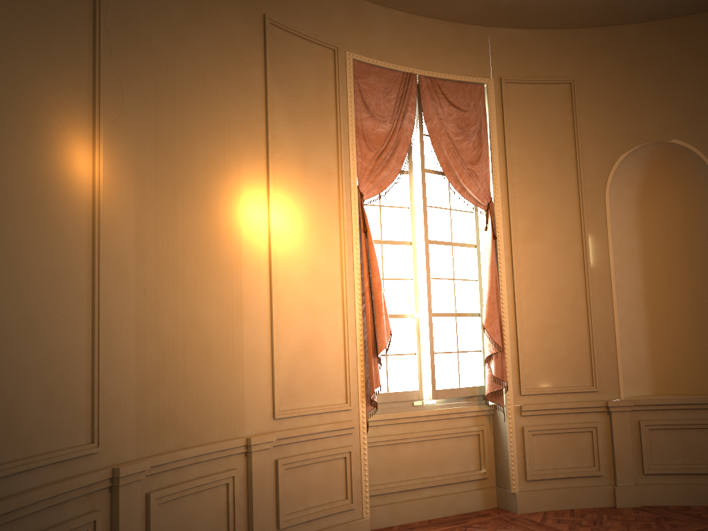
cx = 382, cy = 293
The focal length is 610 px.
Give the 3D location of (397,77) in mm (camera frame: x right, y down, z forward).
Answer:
(131, -1812, 5142)

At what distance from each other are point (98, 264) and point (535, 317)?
3.61 meters

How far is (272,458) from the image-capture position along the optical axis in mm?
4019

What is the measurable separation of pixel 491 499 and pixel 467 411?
80 centimetres

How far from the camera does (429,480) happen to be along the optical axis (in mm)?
5075

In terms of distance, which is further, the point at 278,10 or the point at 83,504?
the point at 278,10

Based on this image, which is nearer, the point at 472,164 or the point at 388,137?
the point at 388,137

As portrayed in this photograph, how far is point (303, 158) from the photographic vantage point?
4.48 m

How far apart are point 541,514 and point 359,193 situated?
300 cm

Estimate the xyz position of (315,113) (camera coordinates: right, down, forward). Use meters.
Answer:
(-0.50, -1.35, 4.60)

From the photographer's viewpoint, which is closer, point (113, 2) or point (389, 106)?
point (113, 2)

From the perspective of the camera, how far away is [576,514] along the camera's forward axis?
501 cm

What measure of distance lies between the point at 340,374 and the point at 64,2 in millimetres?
2818

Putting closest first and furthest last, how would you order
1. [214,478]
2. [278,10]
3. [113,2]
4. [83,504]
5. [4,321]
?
1. [4,321]
2. [83,504]
3. [113,2]
4. [214,478]
5. [278,10]

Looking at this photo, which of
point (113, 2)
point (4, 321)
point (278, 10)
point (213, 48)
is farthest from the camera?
point (278, 10)

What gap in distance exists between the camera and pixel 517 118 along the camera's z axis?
5.49 meters

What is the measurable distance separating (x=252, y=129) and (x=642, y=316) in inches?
154

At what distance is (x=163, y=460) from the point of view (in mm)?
3227

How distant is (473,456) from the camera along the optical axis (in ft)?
17.4

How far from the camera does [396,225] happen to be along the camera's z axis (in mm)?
5216

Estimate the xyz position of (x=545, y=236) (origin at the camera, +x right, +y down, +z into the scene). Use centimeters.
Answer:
(144, -50, 541)

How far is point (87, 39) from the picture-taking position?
2.99m

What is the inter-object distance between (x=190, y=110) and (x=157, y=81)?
0.88ft
